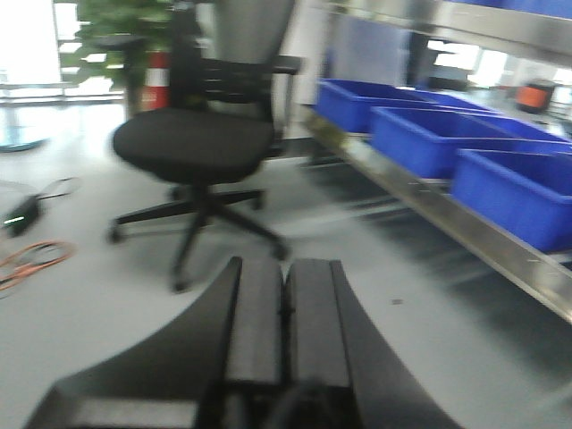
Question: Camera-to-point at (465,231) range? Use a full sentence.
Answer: Measured from the camera, the point at (465,231) is 124 cm away.

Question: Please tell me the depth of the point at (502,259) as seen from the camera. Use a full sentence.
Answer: In this image, the depth of the point at (502,259) is roughly 114 cm.

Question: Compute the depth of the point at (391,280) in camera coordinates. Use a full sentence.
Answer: From the viewpoint of this photo, the point at (391,280) is 158 cm away.

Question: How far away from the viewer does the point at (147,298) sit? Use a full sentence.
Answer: From the lens, the point at (147,298) is about 135 cm away.

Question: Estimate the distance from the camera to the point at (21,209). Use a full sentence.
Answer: The distance between the camera and the point at (21,209) comes out to 162 cm.

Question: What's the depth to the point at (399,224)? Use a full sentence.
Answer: From the lens, the point at (399,224) is about 195 cm away.

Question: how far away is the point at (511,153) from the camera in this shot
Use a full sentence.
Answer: Looking through the camera, the point at (511,153) is about 126 cm away.

